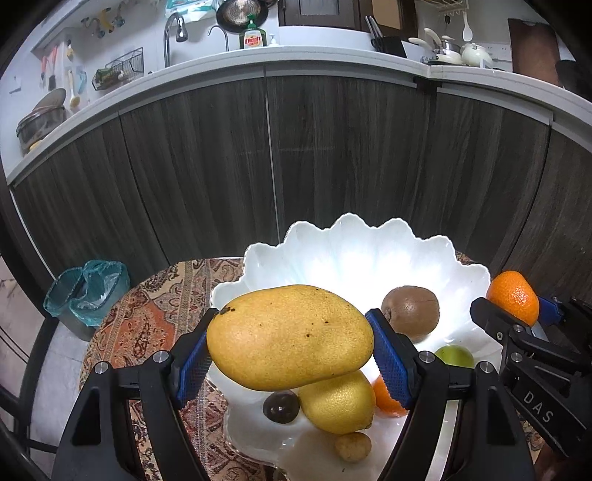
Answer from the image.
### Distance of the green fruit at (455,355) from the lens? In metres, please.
The camera is 0.140 m from the green fruit at (455,355).

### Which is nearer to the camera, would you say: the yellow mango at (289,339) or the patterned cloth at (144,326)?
It's the yellow mango.

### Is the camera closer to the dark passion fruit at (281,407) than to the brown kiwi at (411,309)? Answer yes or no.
yes

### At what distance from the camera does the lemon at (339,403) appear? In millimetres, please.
123 mm.

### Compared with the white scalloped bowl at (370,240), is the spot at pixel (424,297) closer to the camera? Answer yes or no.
yes

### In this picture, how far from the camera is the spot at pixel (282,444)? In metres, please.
Roughly 0.120 m.

